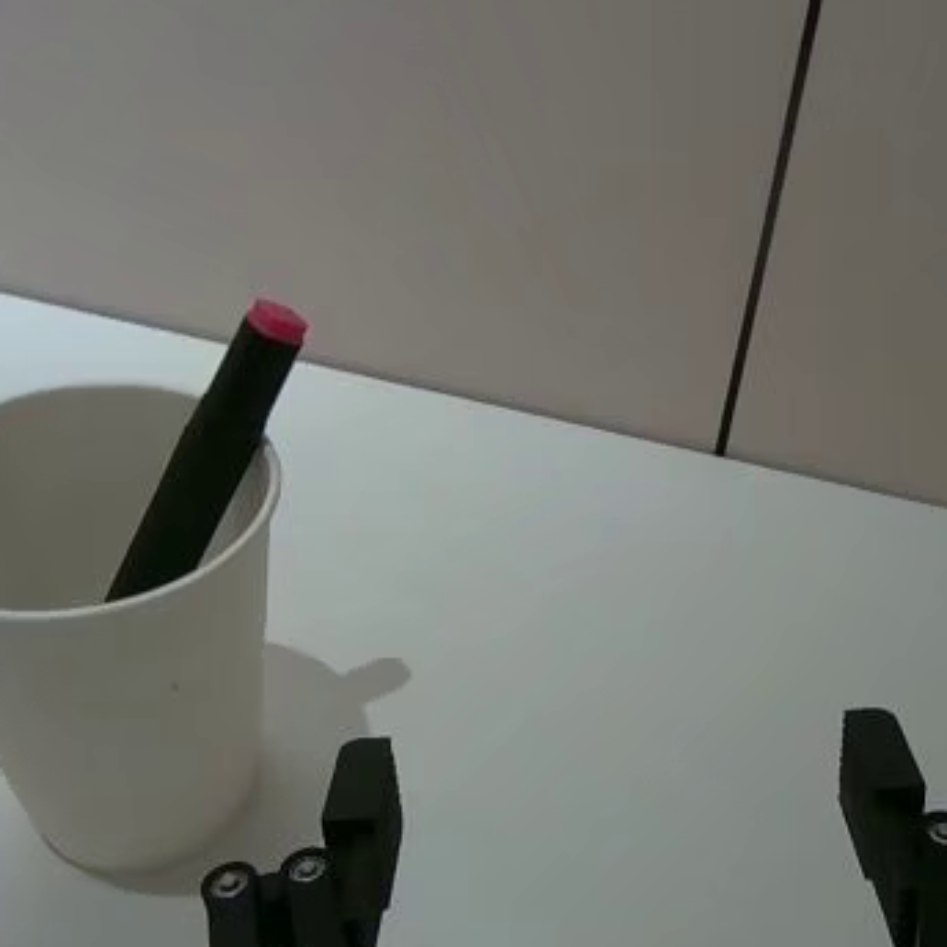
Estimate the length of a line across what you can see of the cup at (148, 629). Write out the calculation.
True span: about 13.0 cm
Opposite edges: (6, 402), (247, 787)
Span in pixels = sqrt((247 - 6)^2 + (787 - 402)^2) = 454 px
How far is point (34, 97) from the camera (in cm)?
47.1
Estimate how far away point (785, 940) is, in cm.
31.6
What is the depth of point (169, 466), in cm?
27.7
